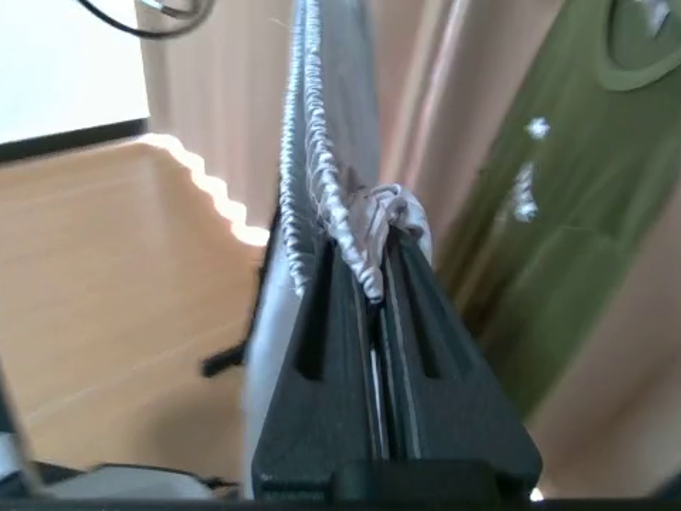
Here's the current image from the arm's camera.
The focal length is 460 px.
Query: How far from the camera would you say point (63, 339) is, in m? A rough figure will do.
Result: 1.14 metres
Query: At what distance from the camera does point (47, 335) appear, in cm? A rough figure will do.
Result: 114 centimetres
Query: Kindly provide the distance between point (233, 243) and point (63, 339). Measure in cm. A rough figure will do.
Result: 52 centimetres
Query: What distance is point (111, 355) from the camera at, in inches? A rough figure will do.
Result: 44 inches
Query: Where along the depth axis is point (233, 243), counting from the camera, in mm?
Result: 1390 millimetres
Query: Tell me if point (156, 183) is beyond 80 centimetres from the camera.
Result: yes
